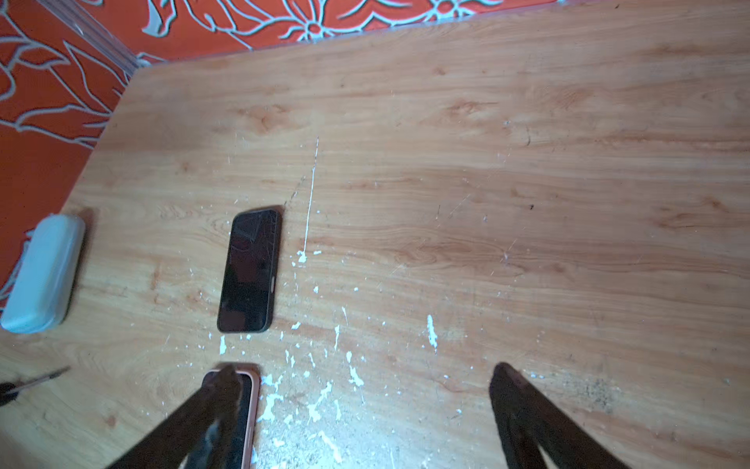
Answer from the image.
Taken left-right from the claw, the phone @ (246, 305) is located 15 centimetres left.
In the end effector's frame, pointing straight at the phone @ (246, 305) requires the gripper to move down.
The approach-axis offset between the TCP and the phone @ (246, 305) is 19 centimetres.
